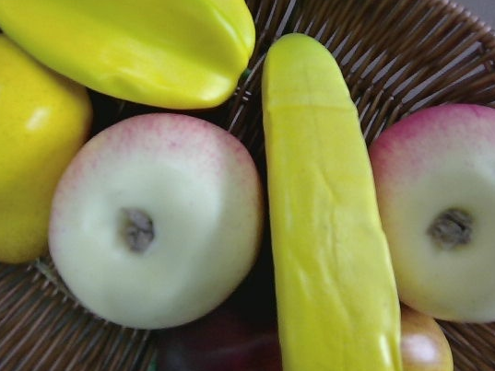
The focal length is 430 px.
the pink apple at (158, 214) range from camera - 5 inches
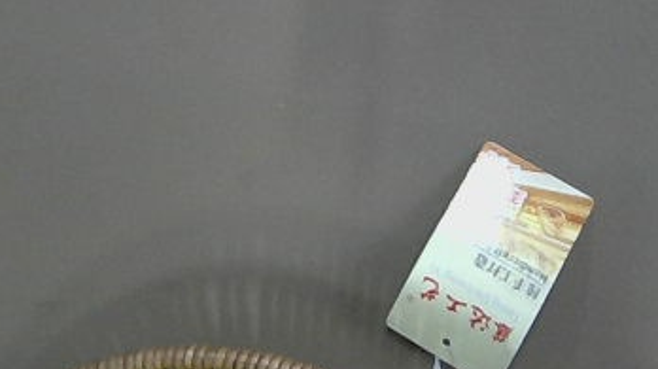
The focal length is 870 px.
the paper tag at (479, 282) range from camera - 11 inches
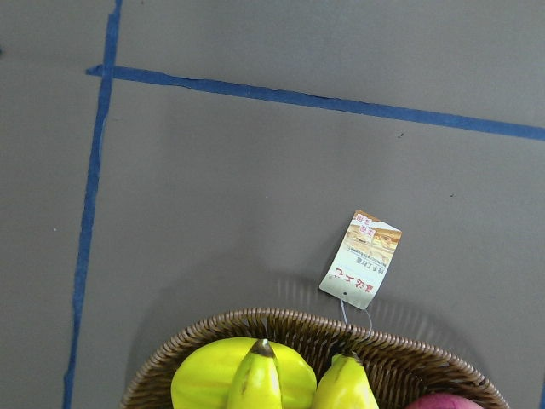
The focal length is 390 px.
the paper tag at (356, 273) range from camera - 12 inches
